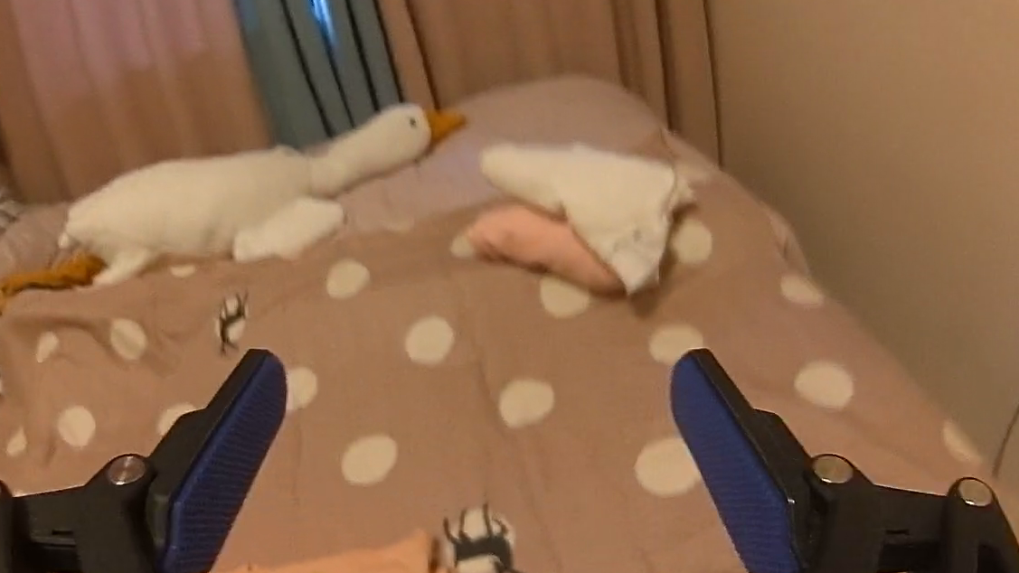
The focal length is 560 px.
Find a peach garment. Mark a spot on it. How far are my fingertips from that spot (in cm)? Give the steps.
Where the fingertips would meet: at (489, 360), depth ~ 12.9 cm
Peach garment: at (518, 235), depth ~ 76.2 cm
Forward = object depth - fingertip depth = 76.2 - 12.9 = 63.3 cm
Right of the fingertips ~ 4.5 cm
Down from the fingertips ~ 0.3 cm
Straight-line distance = sqrt(forward**2 + right**2 + down**2) = sqrt(63.3**2 + 4.5**2 + 0.3**2) = 63.5 cm
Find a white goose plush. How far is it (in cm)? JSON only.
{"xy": [267, 202], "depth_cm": 101.3}
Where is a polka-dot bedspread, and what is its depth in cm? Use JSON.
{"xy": [487, 407], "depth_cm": 63.5}
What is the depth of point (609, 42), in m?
1.503
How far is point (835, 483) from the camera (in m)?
0.068
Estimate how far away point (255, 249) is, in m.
0.920
